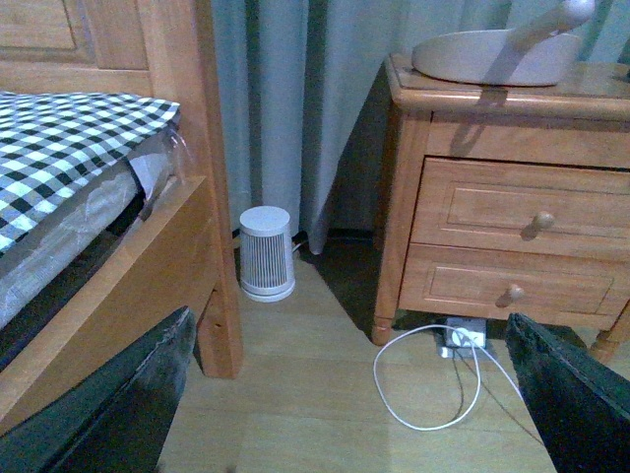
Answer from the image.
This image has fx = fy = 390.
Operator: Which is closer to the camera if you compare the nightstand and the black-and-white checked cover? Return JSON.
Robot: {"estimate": "black-and-white checked cover"}
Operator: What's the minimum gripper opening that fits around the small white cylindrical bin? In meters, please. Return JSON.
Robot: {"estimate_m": 0.117}
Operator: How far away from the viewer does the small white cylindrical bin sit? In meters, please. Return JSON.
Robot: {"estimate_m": 0.853}
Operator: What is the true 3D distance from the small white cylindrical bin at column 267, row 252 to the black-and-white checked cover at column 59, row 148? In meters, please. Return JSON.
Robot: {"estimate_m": 0.576}
